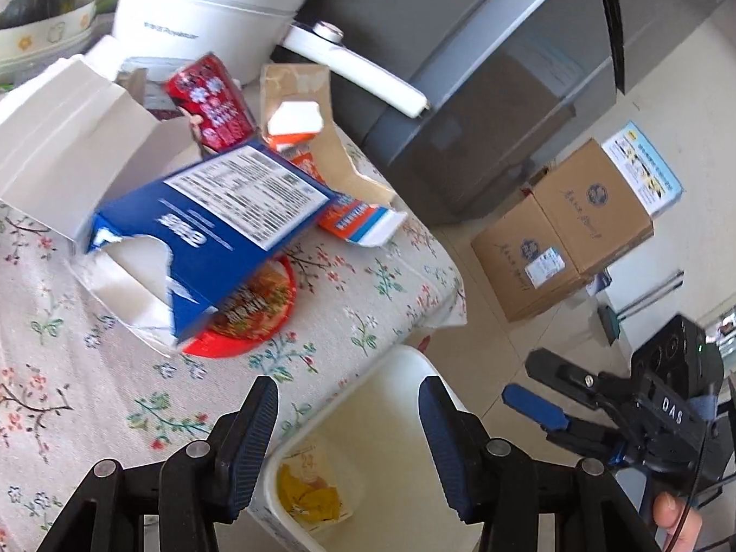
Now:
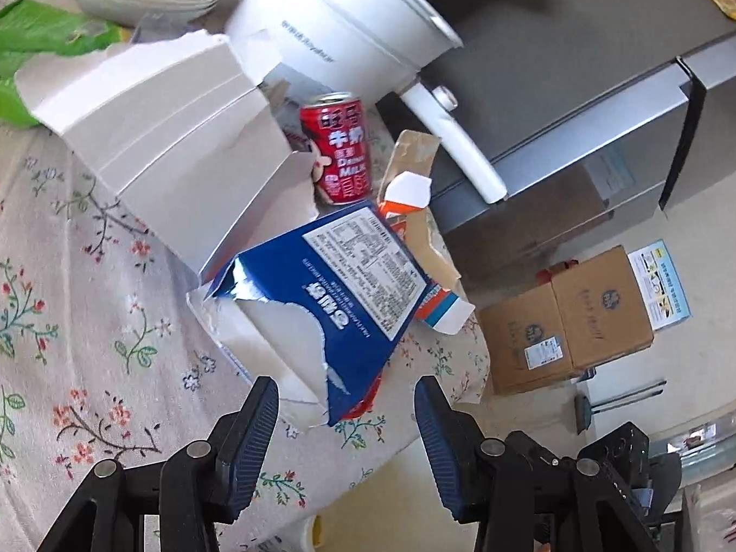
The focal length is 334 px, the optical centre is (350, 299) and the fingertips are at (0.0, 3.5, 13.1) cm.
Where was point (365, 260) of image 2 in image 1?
[237, 186]
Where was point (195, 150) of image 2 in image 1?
[59, 146]
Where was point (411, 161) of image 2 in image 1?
[294, 93]
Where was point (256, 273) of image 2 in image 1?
[109, 220]
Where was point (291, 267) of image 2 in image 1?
[146, 207]
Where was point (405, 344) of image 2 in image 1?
[332, 268]
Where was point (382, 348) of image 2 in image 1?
[253, 257]
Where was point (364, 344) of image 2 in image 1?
[228, 257]
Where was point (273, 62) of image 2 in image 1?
[123, 58]
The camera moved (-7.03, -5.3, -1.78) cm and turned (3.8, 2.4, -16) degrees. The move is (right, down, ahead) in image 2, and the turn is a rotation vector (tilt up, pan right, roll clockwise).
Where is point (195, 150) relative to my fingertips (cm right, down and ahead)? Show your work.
In image 1: (59, 146)
Lens distortion: too large to triangulate
Depth ≈ 14.3 cm
Right of the camera ≈ -7.8 cm
Down from the camera ≈ -7.5 cm
From the fingertips = (right, down, depth) - fingertips = (-7.8, -7.5, 14.3) - (0.0, 3.5, 13.1) = (-7.8, -11.0, 1.2) cm
Between the fingers? no
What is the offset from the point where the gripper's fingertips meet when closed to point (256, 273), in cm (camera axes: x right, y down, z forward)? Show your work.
In image 1: (109, 220)
Lens distortion: too large to triangulate
Depth ≈ 15.3 cm
Right of the camera ≈ -4.5 cm
Down from the camera ≈ -1.2 cm
From the fingertips = (right, down, depth) - fingertips = (-4.5, -1.2, 15.3) - (0.0, 3.5, 13.1) = (-4.5, -4.7, 2.2) cm
Between the fingers? no
